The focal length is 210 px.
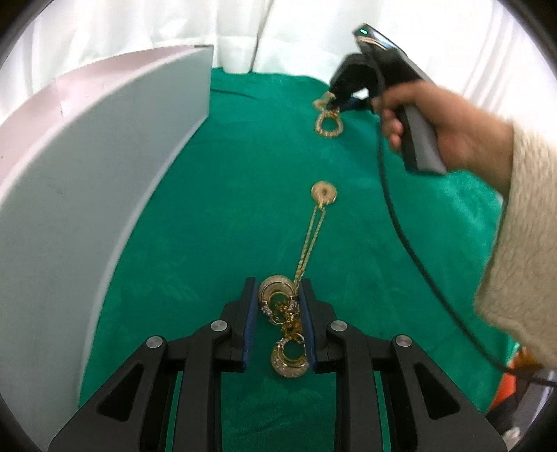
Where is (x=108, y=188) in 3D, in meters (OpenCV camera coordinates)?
(-0.096, -0.023, 0.092)

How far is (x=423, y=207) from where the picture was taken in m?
0.198

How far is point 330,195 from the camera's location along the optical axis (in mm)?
173

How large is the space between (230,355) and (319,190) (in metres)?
0.143

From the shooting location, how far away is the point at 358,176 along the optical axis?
0.203 meters

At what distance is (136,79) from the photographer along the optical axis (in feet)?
0.262

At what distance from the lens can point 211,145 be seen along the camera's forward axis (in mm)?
192

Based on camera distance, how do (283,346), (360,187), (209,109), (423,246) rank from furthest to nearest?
(209,109)
(360,187)
(423,246)
(283,346)

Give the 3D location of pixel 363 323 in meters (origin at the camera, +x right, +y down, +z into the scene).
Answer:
(0.053, 0.058, 0.114)

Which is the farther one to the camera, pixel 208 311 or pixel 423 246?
pixel 423 246

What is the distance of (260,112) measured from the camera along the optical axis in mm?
258

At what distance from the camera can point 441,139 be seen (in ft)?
0.411

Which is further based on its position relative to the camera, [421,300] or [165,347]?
[421,300]

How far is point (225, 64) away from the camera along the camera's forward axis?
35.0 cm

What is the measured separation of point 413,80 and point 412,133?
73 millimetres

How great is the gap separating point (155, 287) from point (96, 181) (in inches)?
2.66

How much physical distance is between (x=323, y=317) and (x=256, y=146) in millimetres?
174

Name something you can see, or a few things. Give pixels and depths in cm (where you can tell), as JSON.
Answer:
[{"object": "grey-white box wall", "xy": [86, 194]}, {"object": "black cable", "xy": [398, 227]}, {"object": "cream sleeve", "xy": [514, 244]}, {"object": "beaded necklace", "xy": [328, 124]}, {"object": "round gold pendant", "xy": [323, 193], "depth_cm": 17.3}, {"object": "green cloth", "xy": [225, 209], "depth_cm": 14.8}]
